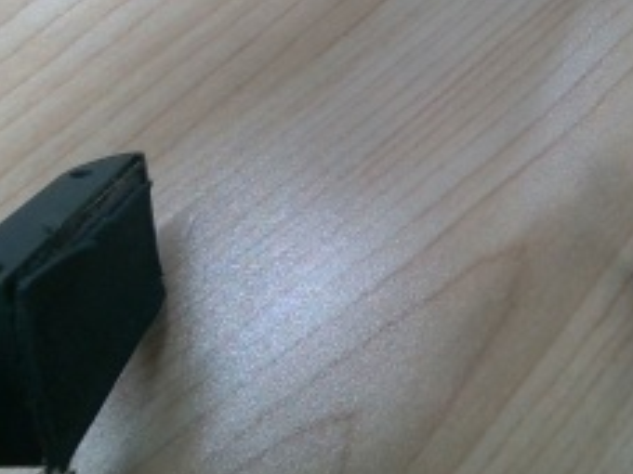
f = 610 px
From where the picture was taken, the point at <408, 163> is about 109 mm away.
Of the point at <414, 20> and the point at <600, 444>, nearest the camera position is the point at <600, 444>.
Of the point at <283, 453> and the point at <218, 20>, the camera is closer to the point at <283, 453>.
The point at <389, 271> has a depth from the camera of 102 mm.
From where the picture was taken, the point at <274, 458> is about 93 mm away.
